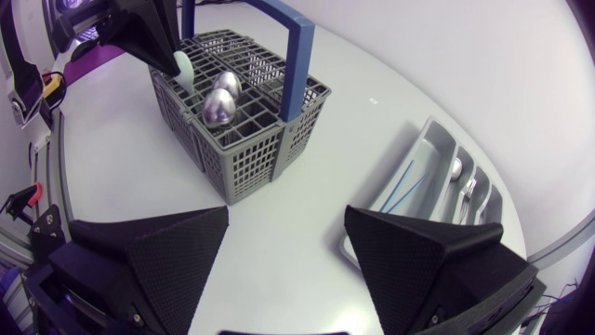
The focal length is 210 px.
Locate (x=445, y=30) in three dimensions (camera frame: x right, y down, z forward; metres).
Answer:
(0.462, -0.373, 0.407)

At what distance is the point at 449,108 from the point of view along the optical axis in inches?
21.01

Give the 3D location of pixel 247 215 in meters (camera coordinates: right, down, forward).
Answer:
(-0.051, 0.072, 0.252)

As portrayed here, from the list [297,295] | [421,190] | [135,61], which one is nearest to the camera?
[297,295]

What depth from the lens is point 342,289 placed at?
0.215 meters

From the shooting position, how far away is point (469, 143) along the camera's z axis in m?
0.470

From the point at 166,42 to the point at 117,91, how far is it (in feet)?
1.111

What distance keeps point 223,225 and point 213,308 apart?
0.162 metres

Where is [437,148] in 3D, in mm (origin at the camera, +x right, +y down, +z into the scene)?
(334, -19, 392)

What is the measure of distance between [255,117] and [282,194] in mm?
130

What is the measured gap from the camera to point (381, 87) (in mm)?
506

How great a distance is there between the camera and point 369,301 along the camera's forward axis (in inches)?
8.16

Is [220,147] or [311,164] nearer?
[220,147]

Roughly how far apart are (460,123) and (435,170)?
347 mm

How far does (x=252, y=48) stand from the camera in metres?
0.262

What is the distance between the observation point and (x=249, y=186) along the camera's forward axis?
9.62 inches

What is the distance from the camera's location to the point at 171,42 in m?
0.145

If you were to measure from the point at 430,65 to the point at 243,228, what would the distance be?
2.244 ft

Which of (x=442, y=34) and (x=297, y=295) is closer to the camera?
(x=297, y=295)

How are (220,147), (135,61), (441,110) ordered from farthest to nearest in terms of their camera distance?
(441,110) > (135,61) > (220,147)

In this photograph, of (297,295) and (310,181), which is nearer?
(297,295)

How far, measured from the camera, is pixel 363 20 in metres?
0.586

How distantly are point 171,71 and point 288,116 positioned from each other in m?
0.113
